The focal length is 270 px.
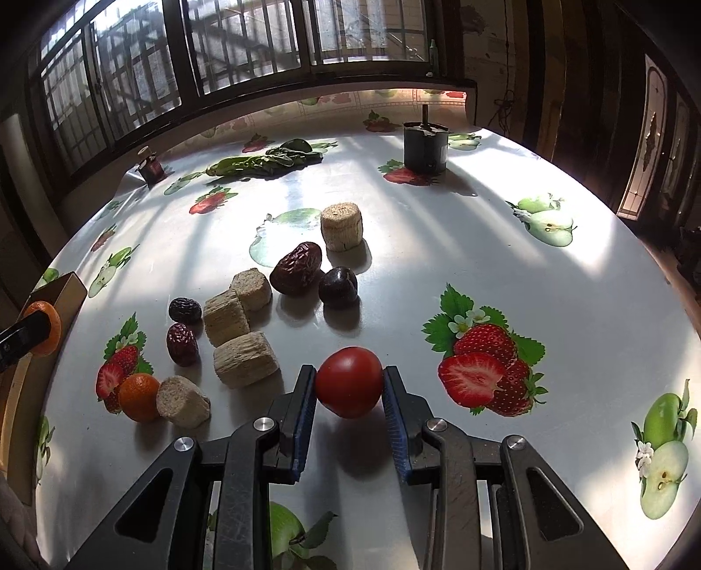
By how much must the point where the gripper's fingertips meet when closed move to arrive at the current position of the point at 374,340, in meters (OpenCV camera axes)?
(0.015, -0.015, 0.027)

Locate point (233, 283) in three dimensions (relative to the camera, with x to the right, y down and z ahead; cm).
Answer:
(-8.0, -1.4, 17.9)

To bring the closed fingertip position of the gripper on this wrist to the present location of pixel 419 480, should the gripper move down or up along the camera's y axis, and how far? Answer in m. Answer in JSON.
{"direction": "down", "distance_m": 0.017}

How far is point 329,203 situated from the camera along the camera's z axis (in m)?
0.269

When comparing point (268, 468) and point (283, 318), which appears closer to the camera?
point (268, 468)

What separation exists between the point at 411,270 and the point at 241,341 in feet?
0.412

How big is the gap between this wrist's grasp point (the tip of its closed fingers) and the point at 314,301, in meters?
0.067

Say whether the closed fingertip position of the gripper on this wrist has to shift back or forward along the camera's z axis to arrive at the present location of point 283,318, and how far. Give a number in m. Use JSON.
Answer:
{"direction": "forward", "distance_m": 0.044}

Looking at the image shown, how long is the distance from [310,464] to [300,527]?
3.4 cm

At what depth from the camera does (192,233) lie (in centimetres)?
26.7

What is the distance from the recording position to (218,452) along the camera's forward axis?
0.068 metres

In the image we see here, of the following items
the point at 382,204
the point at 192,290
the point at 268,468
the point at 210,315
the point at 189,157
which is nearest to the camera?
the point at 268,468

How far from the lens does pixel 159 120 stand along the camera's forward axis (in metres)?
0.947

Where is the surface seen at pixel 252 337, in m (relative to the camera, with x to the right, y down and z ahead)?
(-0.050, 0.019, 0.136)

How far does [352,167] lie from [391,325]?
261 mm

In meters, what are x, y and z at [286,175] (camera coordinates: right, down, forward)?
(-0.083, -0.177, 0.338)

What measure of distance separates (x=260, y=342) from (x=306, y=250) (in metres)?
0.076

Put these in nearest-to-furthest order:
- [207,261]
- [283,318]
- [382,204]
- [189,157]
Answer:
[283,318] < [207,261] < [382,204] < [189,157]

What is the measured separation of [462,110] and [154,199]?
26.21 inches

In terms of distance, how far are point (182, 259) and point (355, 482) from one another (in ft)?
0.823

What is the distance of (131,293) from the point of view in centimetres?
21.4

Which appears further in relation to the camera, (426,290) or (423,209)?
(423,209)

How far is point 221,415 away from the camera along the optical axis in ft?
0.432

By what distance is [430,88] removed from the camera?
873mm

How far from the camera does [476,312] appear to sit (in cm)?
15.9

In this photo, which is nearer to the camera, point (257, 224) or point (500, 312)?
point (500, 312)

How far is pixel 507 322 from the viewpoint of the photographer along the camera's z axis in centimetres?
15.1
